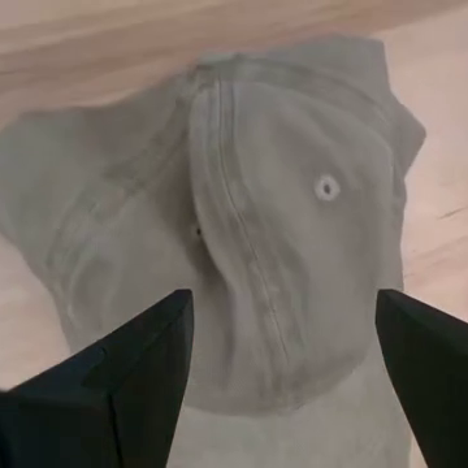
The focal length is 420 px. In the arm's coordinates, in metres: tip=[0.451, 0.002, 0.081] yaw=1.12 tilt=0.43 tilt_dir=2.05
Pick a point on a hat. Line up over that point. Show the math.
Hat: pixel (213, 187)
Where the gripper would land: (255, 295)
Offset right in the image ≈ -0.011 m
Offset up in the image ≈ 0.037 m
Image right, in the arm's axes = (cos(yaw), sin(yaw)) = (cos(1.12), sin(1.12)) = (0.436, 0.900)
Image up, in the arm's axes = (-sin(yaw), cos(yaw)) = (-0.900, 0.436)
Move = offset right · image right + offset up · image up = -0.011 · (0.436, 0.900) + 0.037 · (-0.900, 0.436) = (-0.038, 0.006) m
Goal = tip + move = (0.451, 0.002) + (-0.038, 0.006) = (0.413, 0.008) m
Length of the move = √((-0.038)² + 0.006²) = 0.038 m
Lined up to begin with (within 0.02 m)? 0.038 ≥ 0.02, so no
